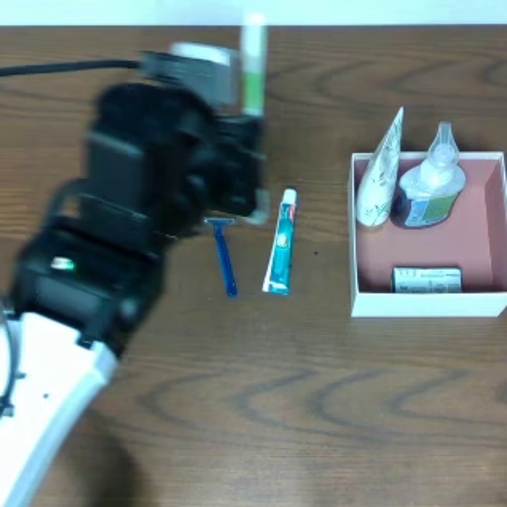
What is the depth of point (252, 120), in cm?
61.4
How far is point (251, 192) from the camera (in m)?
0.576
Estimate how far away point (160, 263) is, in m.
0.486
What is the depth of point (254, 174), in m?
0.564
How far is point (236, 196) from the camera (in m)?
0.587
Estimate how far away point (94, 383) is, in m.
0.466
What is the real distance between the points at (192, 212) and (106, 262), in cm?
9.8
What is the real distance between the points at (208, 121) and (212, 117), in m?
0.012
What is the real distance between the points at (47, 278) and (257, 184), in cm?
18.6
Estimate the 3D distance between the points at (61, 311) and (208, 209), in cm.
15.5
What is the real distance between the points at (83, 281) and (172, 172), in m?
0.092
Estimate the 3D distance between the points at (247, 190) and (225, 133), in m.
0.048
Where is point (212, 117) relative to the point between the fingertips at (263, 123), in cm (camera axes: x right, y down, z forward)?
-4.0, 0.8, -5.9
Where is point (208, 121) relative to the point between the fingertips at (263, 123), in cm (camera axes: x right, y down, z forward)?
-4.3, 1.4, -6.9
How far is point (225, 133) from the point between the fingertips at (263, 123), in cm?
9.3
